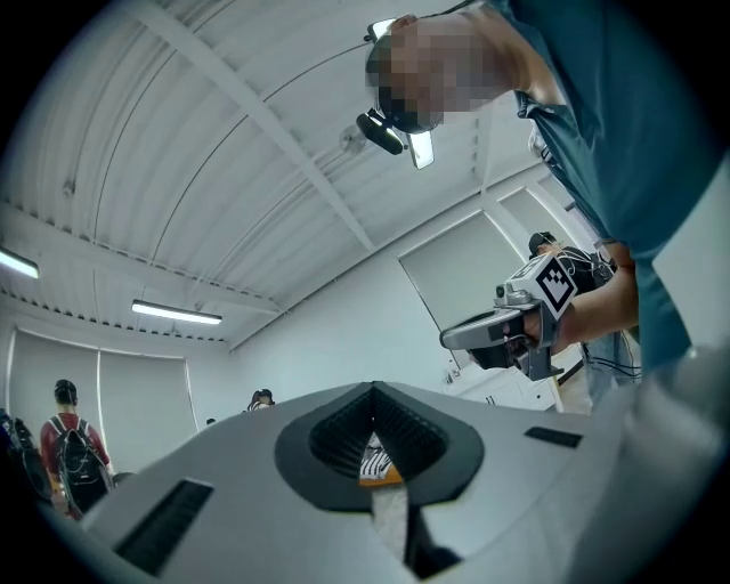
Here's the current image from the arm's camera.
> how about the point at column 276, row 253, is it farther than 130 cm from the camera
Yes
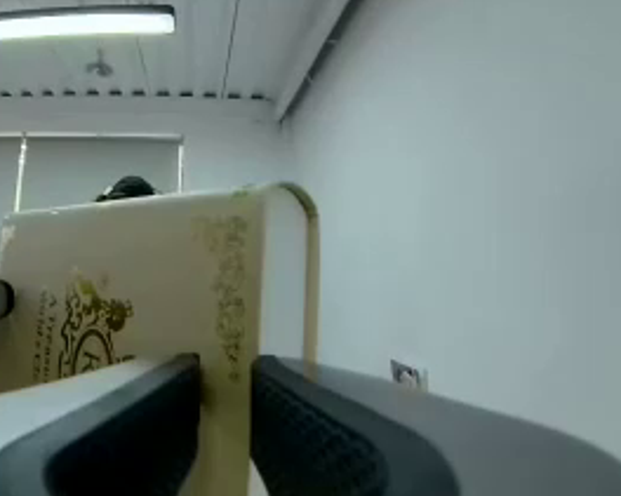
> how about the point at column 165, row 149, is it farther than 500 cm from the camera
No
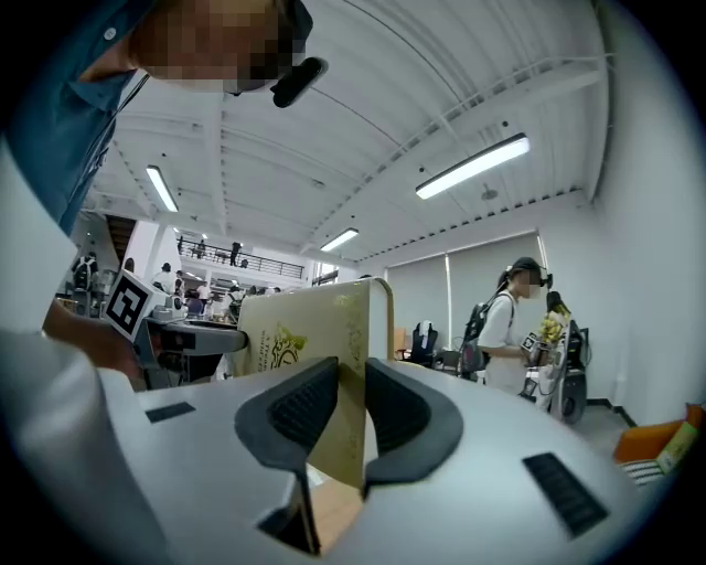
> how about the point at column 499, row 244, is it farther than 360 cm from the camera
No
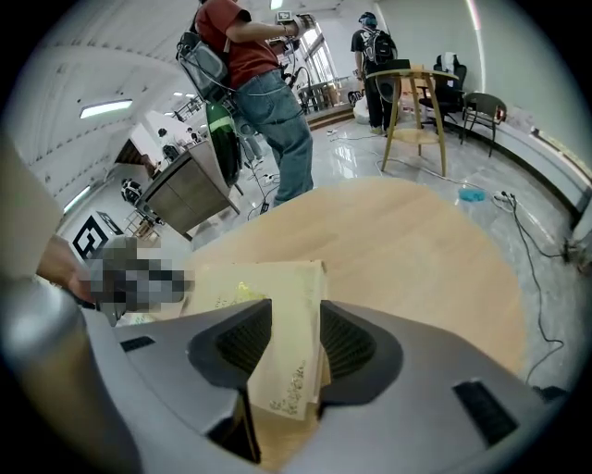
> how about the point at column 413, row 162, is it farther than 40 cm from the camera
Yes
